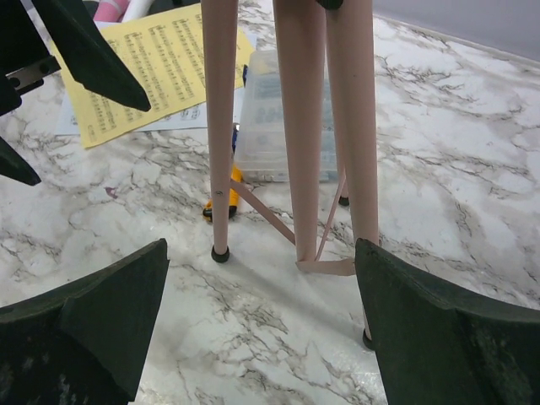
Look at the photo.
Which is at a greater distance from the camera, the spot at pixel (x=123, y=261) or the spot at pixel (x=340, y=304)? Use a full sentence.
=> Depth comparison of the spot at pixel (x=123, y=261) and the spot at pixel (x=340, y=304): the farther is the spot at pixel (x=340, y=304).
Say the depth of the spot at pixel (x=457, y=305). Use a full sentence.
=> Relative to the camera, the spot at pixel (x=457, y=305) sits at a depth of 7.4 cm.
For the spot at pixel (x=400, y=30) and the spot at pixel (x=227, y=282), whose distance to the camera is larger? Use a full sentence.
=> Given the spot at pixel (x=400, y=30) and the spot at pixel (x=227, y=282), the farther one from the lens is the spot at pixel (x=400, y=30).
